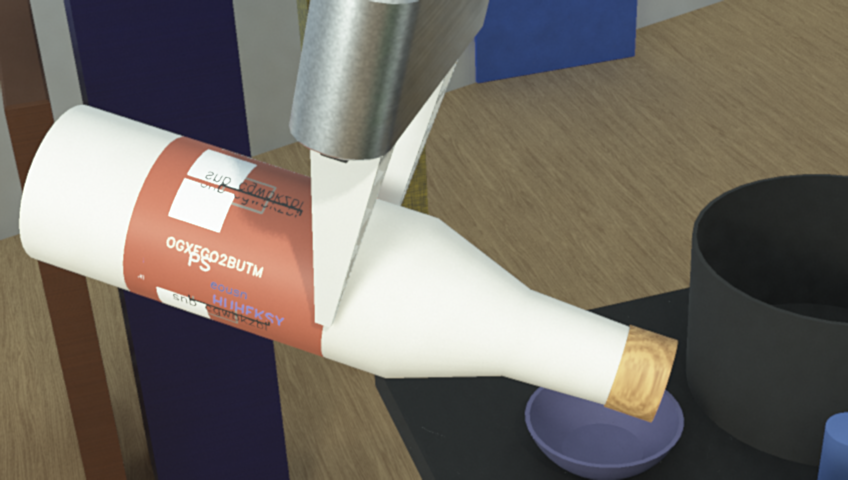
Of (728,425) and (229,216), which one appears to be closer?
(229,216)

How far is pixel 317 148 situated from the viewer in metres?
0.37

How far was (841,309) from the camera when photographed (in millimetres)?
1012

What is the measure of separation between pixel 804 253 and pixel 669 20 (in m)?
3.20

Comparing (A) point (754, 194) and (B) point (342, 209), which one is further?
(A) point (754, 194)

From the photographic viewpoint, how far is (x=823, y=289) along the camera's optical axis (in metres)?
1.01

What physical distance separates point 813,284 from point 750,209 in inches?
3.62

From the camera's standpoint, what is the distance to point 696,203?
308.8 centimetres

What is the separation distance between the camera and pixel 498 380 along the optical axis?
957 millimetres

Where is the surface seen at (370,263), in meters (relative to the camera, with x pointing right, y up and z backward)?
(-0.018, -0.008, -0.441)

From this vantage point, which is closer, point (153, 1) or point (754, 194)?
point (754, 194)

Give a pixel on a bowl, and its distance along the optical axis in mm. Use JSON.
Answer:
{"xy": [601, 434], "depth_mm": 894}

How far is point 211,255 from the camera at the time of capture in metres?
0.45

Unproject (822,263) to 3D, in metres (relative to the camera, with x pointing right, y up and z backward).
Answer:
(0.305, -0.018, -1.001)

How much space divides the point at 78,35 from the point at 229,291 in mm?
1298

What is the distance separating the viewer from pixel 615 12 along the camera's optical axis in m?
3.76

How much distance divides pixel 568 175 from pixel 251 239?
282.2 centimetres

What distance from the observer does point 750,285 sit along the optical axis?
100.5 cm
